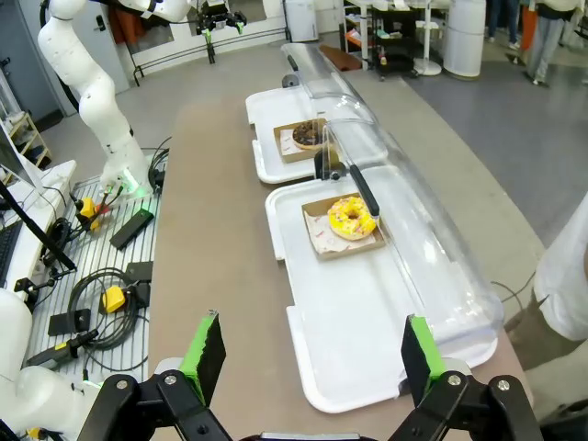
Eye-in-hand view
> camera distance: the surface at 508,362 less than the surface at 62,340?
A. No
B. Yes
B
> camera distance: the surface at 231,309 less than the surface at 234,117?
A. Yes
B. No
A
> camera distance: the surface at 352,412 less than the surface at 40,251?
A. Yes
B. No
A
